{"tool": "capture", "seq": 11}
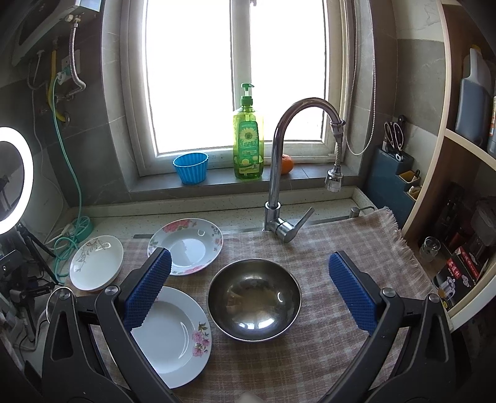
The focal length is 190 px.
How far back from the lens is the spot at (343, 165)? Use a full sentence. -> The range from the camera to the spot at (343, 165) is 0.675 m.
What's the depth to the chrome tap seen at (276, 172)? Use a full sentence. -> The camera depth at the chrome tap seen at (276, 172) is 0.393 m.
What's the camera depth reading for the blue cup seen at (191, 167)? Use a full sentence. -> The blue cup seen at (191, 167) is at a depth of 0.530 m.
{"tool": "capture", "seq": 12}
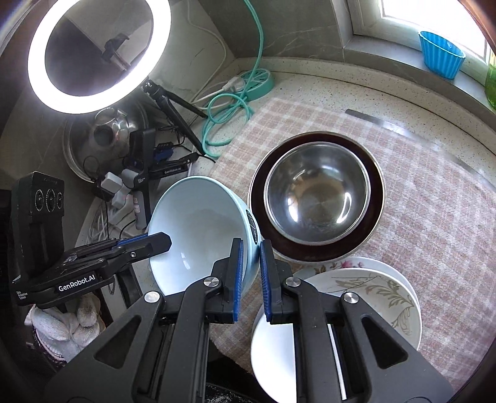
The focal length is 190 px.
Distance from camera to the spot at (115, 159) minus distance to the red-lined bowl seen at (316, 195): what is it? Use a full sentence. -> The distance from the camera to the spot at (115, 159) minus the distance to the red-lined bowl seen at (316, 195) comes out to 0.233 m.
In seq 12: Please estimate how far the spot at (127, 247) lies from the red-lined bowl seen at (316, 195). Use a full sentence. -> The real-world distance between the spot at (127, 247) and the red-lined bowl seen at (316, 195) is approximately 0.201 m.
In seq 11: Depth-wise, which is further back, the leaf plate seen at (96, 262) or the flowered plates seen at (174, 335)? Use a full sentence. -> Seen from the camera, of the leaf plate seen at (96, 262) and the flowered plates seen at (174, 335) the further one is the leaf plate.
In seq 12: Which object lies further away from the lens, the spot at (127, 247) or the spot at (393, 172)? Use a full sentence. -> As for the spot at (127, 247) and the spot at (393, 172), the farther away is the spot at (393, 172).
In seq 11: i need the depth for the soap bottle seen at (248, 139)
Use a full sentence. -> The distance between the lens and the soap bottle seen at (248, 139) is 0.514 m.
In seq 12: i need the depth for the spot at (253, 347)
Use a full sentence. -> The depth of the spot at (253, 347) is 0.154 m.
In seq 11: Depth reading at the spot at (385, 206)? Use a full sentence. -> From the lens, the spot at (385, 206) is about 0.484 m away.
